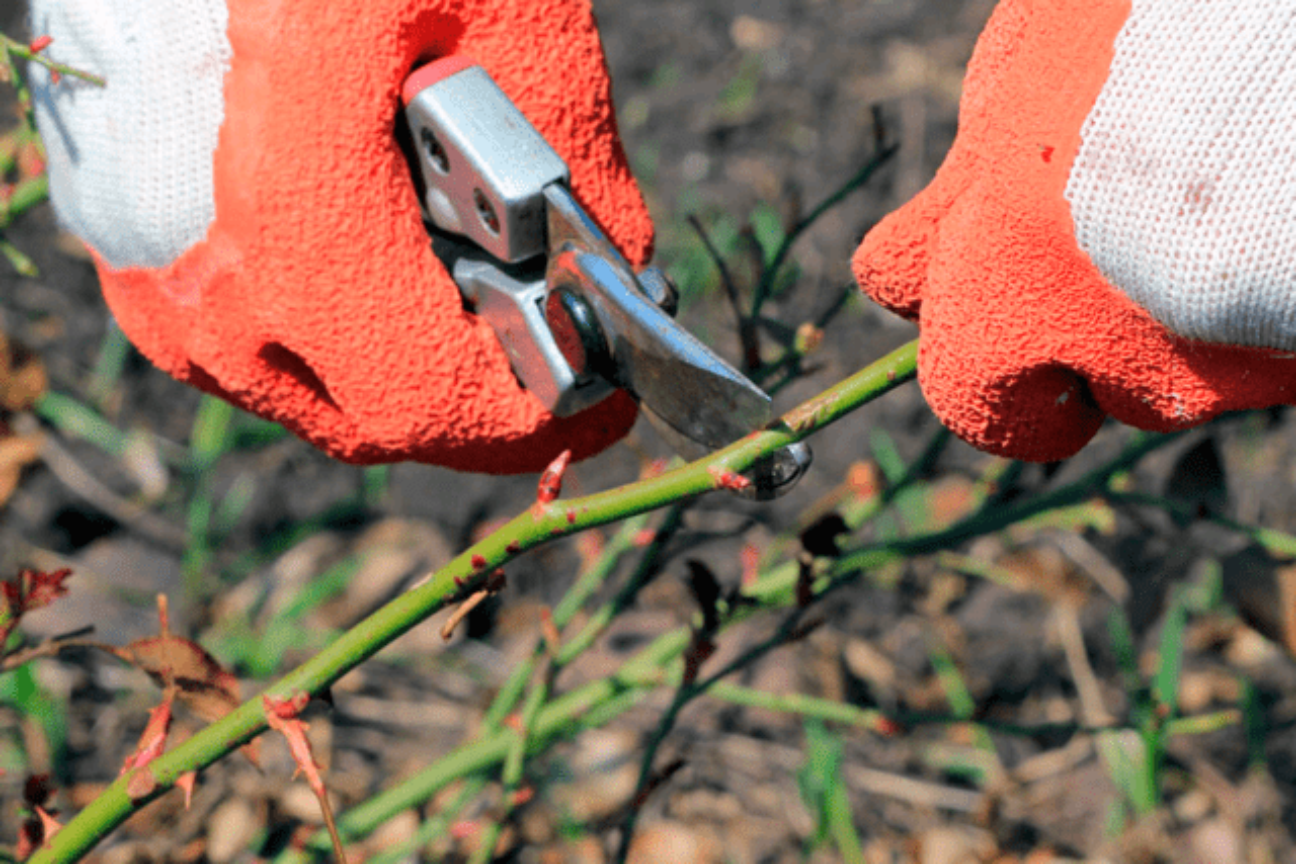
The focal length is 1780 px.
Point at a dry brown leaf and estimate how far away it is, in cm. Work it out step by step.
Pixel: (187, 672)
Opposite edges: (132, 642), (237, 705)
Apparent span = √((237 − 132)² + (705 − 642)²) = 122 px
Actual span ≈ 2.6 cm
Distance from the camera = focal length × actual span ÷ apparent span = 1780 × 2.6 ÷ 122 = 37.9 cm
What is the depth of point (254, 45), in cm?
34.7
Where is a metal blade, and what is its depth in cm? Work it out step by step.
Pixel: (649, 336)
Opposite edges: (545, 191), (738, 438)
Apparent span = √((738 − 545)² + (438 − 191)²) = 313 px
Actual span ≈ 6.0 cm
Distance from the camera = focal length × actual span ÷ apparent span = 1780 × 6.0 ÷ 313 = 34.1 cm
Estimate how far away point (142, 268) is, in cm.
37.3
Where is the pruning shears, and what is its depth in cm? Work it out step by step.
Pixel: (565, 278)
Opposite edges: (403, 88), (764, 496)
Apparent span = √((764 − 403)² + (496 − 88)²) = 545 px
Actual span ≈ 10.8 cm
Distance from the camera = focal length × actual span ÷ apparent span = 1780 × 10.8 ÷ 545 = 35.3 cm
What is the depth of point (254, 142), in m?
0.349
